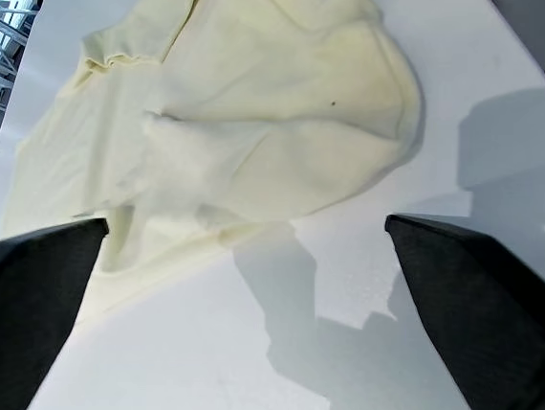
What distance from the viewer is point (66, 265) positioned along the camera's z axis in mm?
77

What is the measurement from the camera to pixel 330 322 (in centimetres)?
10.9

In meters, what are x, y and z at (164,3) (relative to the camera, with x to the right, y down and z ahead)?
(-0.102, -0.191, 0.284)

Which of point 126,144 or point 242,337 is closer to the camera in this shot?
point 242,337

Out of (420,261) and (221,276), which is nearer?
(420,261)

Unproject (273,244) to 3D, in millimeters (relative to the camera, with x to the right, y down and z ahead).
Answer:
(1, 18, 130)

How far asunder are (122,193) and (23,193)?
27.5 centimetres

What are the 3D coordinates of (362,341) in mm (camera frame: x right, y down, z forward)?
(32, 48, 100)

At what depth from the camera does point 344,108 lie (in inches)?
4.77

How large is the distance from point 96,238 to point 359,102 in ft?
0.36

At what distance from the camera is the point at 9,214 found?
39.1 centimetres

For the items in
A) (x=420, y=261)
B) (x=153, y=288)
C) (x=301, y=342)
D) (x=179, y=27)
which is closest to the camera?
(x=420, y=261)

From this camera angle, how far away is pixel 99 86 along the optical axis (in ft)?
1.06

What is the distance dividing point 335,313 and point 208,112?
13.8cm

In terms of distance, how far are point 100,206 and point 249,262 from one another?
16.5 cm

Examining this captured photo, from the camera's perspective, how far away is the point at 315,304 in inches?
4.48

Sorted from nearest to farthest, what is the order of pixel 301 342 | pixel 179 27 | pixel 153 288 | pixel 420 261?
pixel 420 261 → pixel 301 342 → pixel 153 288 → pixel 179 27

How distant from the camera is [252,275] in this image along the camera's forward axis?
134 mm

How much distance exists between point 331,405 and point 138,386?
0.385ft

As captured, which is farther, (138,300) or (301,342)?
(138,300)

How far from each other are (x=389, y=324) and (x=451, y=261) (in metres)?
0.04

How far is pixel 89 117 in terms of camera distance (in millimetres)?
314

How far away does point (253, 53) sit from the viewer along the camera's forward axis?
173mm
